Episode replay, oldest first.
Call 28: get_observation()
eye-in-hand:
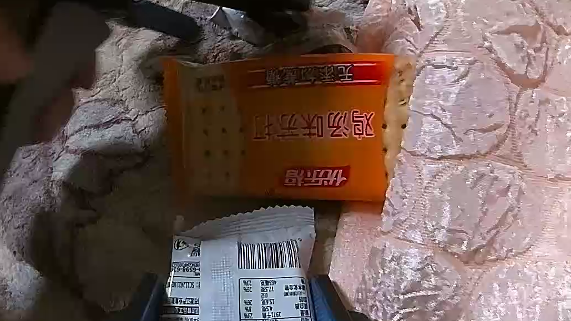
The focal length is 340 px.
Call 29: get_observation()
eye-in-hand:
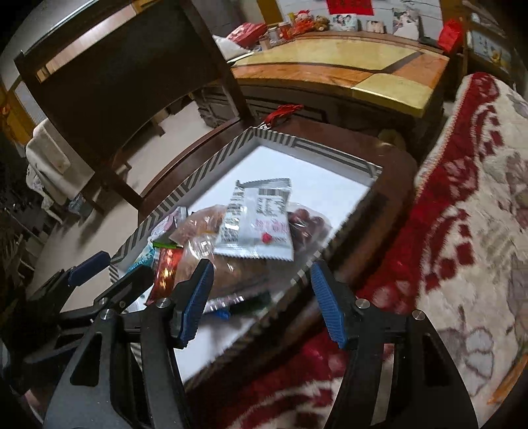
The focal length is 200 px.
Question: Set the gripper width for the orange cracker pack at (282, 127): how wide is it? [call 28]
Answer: about 5.5 cm

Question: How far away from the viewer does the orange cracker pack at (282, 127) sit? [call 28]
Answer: about 12.6 cm

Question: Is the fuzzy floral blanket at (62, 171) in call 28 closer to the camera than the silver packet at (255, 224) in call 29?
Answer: no

